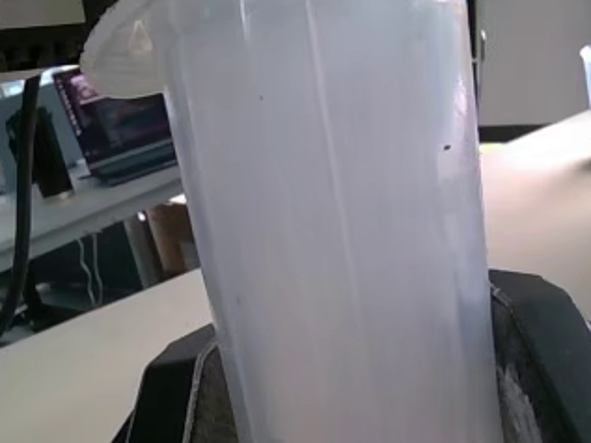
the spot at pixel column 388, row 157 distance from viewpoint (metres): 0.076
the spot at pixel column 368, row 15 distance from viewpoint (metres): 0.074
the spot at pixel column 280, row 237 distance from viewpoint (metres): 0.076
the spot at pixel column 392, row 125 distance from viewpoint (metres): 0.075
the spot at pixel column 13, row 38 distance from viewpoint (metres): 0.150
